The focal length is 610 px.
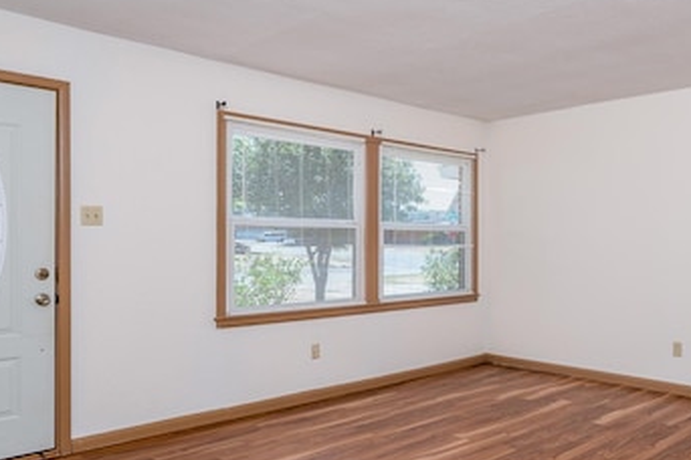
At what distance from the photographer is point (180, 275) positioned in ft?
13.7

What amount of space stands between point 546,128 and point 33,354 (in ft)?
14.5

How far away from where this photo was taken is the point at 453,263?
5.99 m

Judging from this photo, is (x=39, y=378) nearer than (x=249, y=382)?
Yes

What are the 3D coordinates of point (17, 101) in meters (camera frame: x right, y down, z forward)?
(-1.72, -0.67, 3.65)

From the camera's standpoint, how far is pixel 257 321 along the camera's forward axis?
4449 millimetres

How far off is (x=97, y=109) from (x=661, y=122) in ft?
13.4

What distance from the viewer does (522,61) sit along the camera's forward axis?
4.04 m

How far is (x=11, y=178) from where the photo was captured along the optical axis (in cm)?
362

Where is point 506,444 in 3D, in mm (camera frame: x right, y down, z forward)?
(972, 1302, 3495)

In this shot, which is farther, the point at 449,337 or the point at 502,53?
the point at 449,337

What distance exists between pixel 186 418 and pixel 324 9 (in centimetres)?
268

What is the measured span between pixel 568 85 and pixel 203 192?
2822 mm

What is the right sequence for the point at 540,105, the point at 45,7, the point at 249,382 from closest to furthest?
1. the point at 45,7
2. the point at 249,382
3. the point at 540,105

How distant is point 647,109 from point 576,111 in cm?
68

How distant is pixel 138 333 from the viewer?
157 inches

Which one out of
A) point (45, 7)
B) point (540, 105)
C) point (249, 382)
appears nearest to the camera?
point (45, 7)

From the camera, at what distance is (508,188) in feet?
19.4

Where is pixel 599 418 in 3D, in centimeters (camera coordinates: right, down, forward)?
(176, 131, 394)

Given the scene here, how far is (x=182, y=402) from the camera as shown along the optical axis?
162 inches

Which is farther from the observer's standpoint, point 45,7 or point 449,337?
point 449,337

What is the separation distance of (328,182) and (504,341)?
2.47 metres

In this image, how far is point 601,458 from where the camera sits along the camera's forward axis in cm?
318
